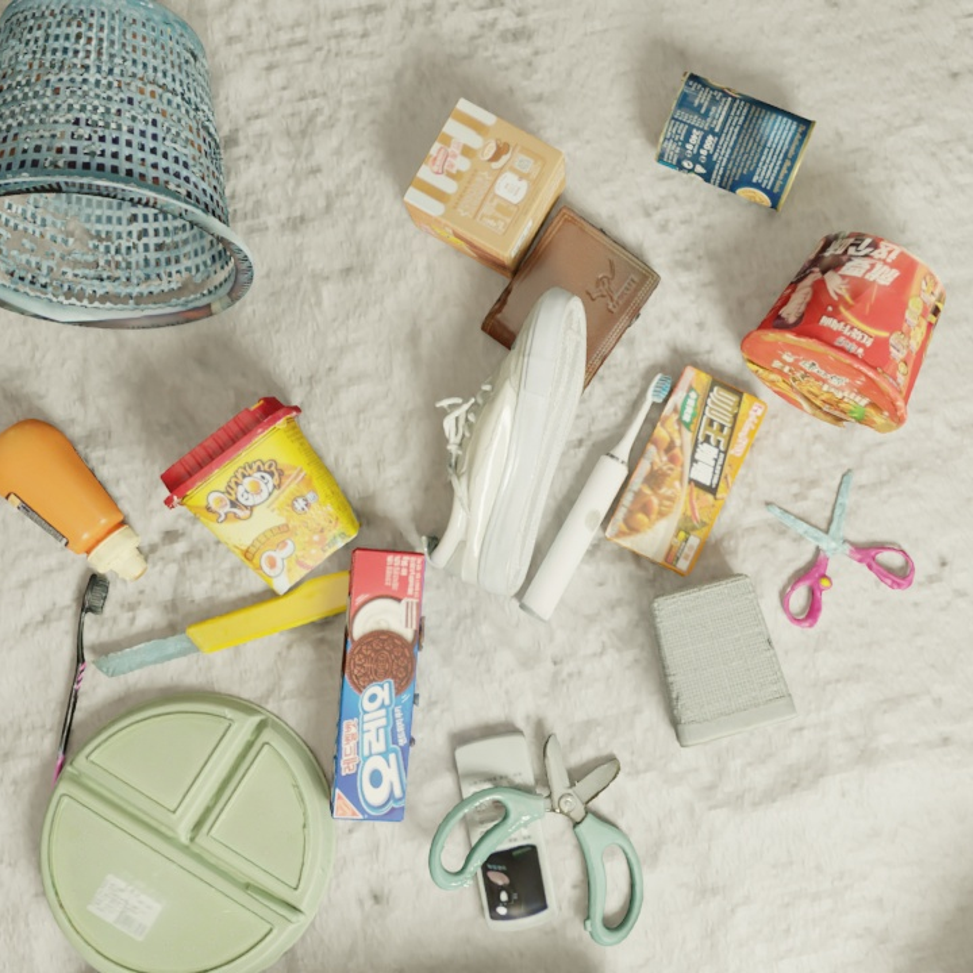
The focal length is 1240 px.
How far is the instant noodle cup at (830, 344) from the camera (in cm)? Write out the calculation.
Edge pixels: (918, 259), (800, 410)
Actual size across the line of sight ≈ 14.7 cm
Size in the image = √((918 - 800)² + (410 - 259)²) = 192 px
Depth = focal length × actual size / size in the image = 1240 × 14.7 / 192 = 94.9 cm
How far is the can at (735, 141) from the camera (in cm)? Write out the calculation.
Edge pixels: (669, 115), (798, 168)
Actual size across the line of sight ≈ 11.1 cm
Size in the image = √((798 - 669)² + (168 - 115)²) = 139 px
Depth = focal length × actual size / size in the image = 1240 × 11.1 / 139 = 99.0 cm
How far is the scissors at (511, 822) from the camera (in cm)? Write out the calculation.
Edge pixels: (436, 831), (642, 904)
Actual size across the line of sight ≈ 16.9 cm
Size in the image = √((642 - 436)² + (904 - 831)²) = 219 px
Depth = focal length × actual size / size in the image = 1240 × 16.9 / 219 = 95.7 cm
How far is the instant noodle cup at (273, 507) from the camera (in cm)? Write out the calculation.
Edge pixels: (214, 432), (320, 565)
Actual size across the line of sight ≈ 13.0 cm
Size in the image = √((320 - 214)² + (565 - 432)²) = 170 px
Depth = focal length × actual size / size in the image = 1240 × 13.0 / 170 = 94.8 cm
